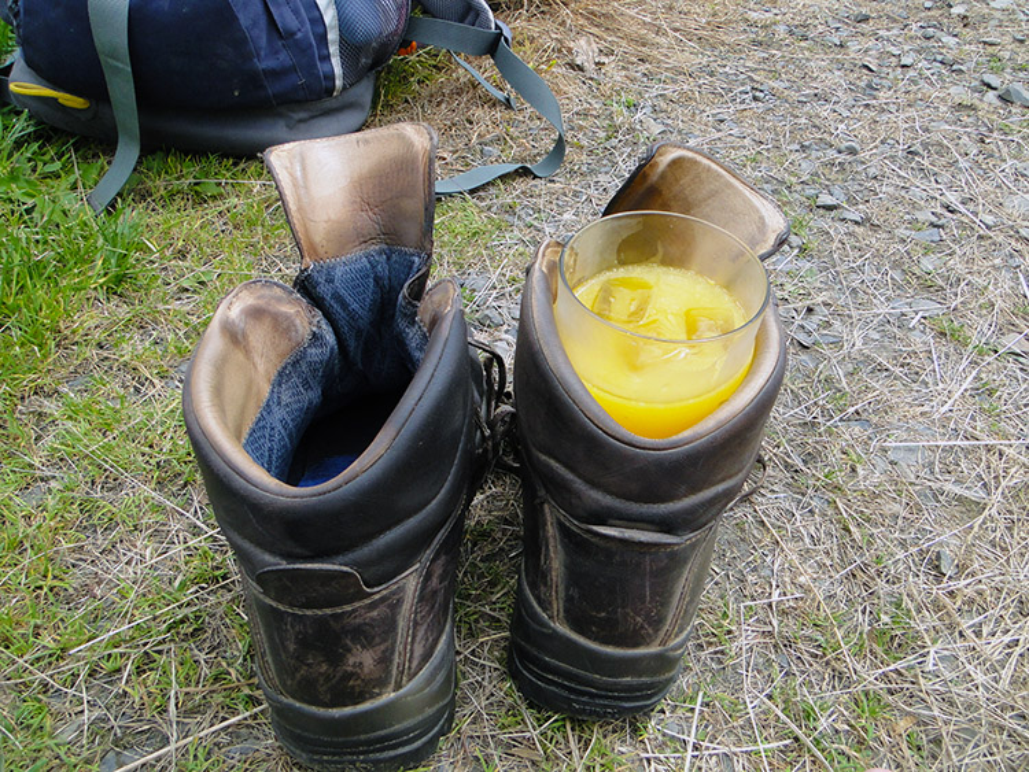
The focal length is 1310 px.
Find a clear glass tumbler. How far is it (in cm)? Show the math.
Position in the image: (659, 316)
Edges: (640, 211), (678, 431)
Size in pixels = sqrt((678 - 640)^2 + (431 - 211)^2) = 223 px
Actual size ≈ 9.4 cm
Depth = focal length * actual size / size in pixels = 1310 * 9.4 / 223 = 55.2 cm
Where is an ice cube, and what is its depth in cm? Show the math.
Position in the image: (623, 300)
Edges: (593, 307), (652, 292)
Size in pixels = sqrt((652 - 593)^2 + (307 - 292)^2) = 61 px
Actual size ≈ 2.6 cm
Depth = focal length * actual size / size in pixels = 1310 * 2.6 / 61 = 55.8 cm
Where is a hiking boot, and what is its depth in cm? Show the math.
Position in the image: (629, 481)
Edges: (579, 716), (694, 152)
Size in pixels = sqrt((694 - 579)^2 + (716 - 152)^2) = 576 px
Actual size ≈ 23.9 cm
Depth = focal length * actual size / size in pixels = 1310 * 23.9 / 576 = 54.4 cm
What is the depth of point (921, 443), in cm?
72.2
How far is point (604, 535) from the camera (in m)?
0.53
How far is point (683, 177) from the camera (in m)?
0.62
